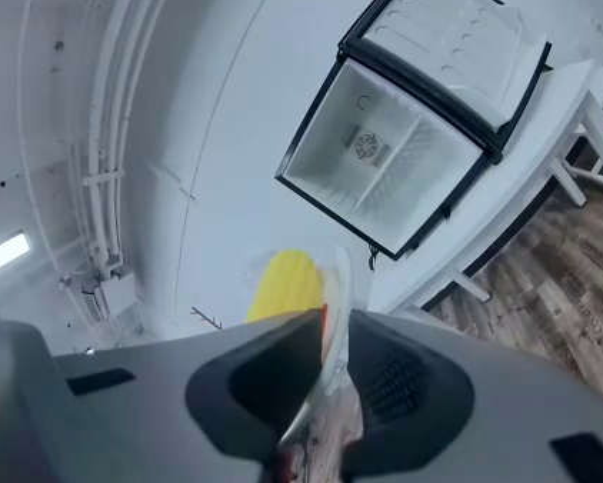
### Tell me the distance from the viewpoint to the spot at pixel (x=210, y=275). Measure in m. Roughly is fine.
approximately 2.14m

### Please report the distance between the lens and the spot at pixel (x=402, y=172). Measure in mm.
approximately 670mm

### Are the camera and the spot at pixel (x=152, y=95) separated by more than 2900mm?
no

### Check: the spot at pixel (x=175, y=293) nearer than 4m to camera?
yes

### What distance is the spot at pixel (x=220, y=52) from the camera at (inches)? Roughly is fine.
approximately 43in

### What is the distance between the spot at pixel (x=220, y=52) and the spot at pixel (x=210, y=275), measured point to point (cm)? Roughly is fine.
approximately 192cm

